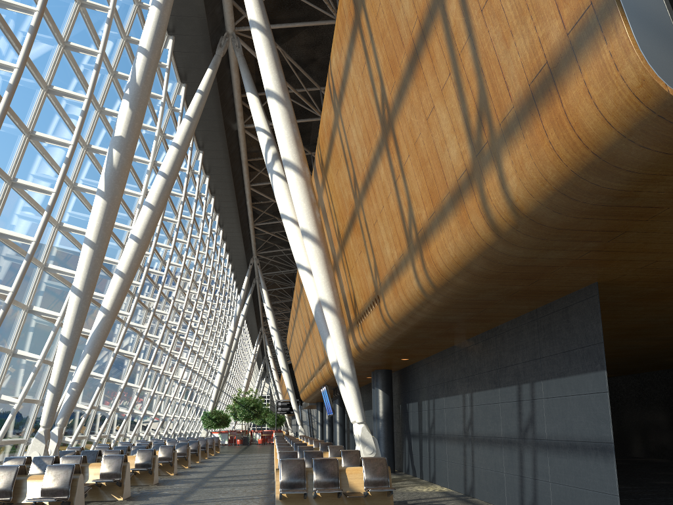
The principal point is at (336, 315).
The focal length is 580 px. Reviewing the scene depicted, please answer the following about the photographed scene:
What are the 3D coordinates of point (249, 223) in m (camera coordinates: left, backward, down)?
(5.76, -38.32, -6.05)

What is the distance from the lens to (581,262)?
6.05 meters

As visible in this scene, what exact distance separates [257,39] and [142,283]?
31.9ft

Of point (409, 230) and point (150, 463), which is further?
point (150, 463)

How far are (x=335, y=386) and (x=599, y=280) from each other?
18.8 metres

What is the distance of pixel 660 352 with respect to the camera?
46.5 ft

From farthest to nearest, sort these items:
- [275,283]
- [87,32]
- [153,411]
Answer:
[275,283] → [153,411] → [87,32]

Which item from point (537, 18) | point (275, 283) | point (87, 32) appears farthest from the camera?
point (275, 283)

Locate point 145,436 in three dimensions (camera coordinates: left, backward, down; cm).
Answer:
(969, -2940, 616)

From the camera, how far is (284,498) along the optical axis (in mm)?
9228

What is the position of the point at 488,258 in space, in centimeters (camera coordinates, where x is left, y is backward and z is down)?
(-161, -613, -60)

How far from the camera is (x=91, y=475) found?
11631mm

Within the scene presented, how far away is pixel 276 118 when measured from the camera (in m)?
13.5

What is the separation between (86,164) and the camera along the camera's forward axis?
15.6 meters

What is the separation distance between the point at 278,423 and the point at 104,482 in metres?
43.8

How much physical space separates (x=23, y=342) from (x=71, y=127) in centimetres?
547

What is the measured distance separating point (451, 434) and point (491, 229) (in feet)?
25.4

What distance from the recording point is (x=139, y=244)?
52.9ft

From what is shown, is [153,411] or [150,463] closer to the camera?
[150,463]

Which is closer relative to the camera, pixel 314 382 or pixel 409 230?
pixel 409 230

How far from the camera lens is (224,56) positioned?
68.7 feet

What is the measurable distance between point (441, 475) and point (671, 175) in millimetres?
10343

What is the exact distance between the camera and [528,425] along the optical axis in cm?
871
